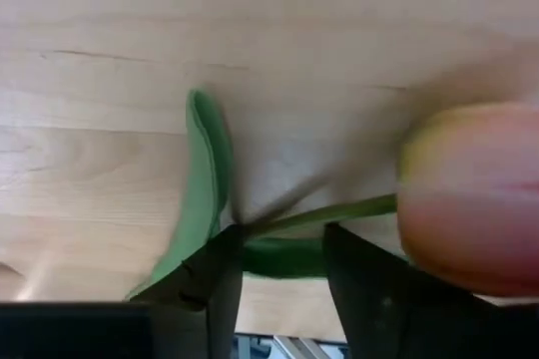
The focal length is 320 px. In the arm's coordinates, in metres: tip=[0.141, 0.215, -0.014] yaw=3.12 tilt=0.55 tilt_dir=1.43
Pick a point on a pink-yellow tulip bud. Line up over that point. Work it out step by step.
Pink-yellow tulip bud: at (484, 194)
Spot straight below the gripper: (281, 234)
Gap right in the picture ~ 0.037 m
Gap up in the picture ~ 0.046 m
Picture right, in the arm's axes = (cos(yaw), sin(yaw)) = (cos(3.12), sin(3.12)) = (-1.000, 0.022)
Picture up, in the arm's axes = (-sin(yaw), cos(yaw)) = (-0.022, -1.000)
Move = gap right * picture right + gap up * picture up = 0.037 * (-1.000, 0.022) + 0.046 * (-0.022, -1.000) = (-0.038, -0.045) m
Goal = tip + move = (0.141, 0.215) + (-0.038, -0.045) = (0.103, 0.170) m
Length of the move = sqrt((-0.038)**2 + (-0.045)**2) = 0.059 m
Lined up to begin with (within 0.02 m)? 0.059 >= 0.02, so no
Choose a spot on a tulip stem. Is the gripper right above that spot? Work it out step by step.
Tulip stem: at (313, 215)
Spot straight below the gripper: (281, 234)
Gap right in the picture ~ 0.010 m
Gap up in the picture ~ 0.011 m
Picture right, in the arm's axes = (cos(yaw), sin(yaw)) = (cos(3.12), sin(3.12)) = (-1.000, 0.022)
Picture up, in the arm's axes = (-sin(yaw), cos(yaw)) = (-0.022, -1.000)
Move = gap right * picture right + gap up * picture up = 0.010 * (-1.000, 0.022) + 0.011 * (-0.022, -1.000) = (-0.010, -0.011) m
Goal = tip + move = (0.141, 0.215) + (-0.010, -0.011) = (0.131, 0.204) m
Length of the move = sqrt((-0.010)**2 + (-0.011)**2) = 0.015 m
Lined up (within 0.02 m)? 0.015 < 0.02, so yes
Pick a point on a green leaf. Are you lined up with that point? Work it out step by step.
Green leaf: at (202, 175)
Spot straight below the gripper: (281, 234)
Gap right in the picture ~ -0.026 m
Gap up in the picture ~ 0.023 m
Picture right, in the arm's axes = (cos(yaw), sin(yaw)) = (cos(3.12), sin(3.12)) = (-1.000, 0.022)
Picture up, in the arm's axes = (-sin(yaw), cos(yaw)) = (-0.022, -1.000)
Move = gap right * picture right + gap up * picture up = -0.026 * (-1.000, 0.022) + 0.023 * (-0.022, -1.000) = (0.025, -0.024) m
Goal = tip + move = (0.141, 0.215) + (0.025, -0.024) = (0.166, 0.191) m
Length of the move = sqrt(0.025**2 + (-0.024)**2) = 0.035 m
Lined up (within 0.02 m)? 0.035 >= 0.02, so no
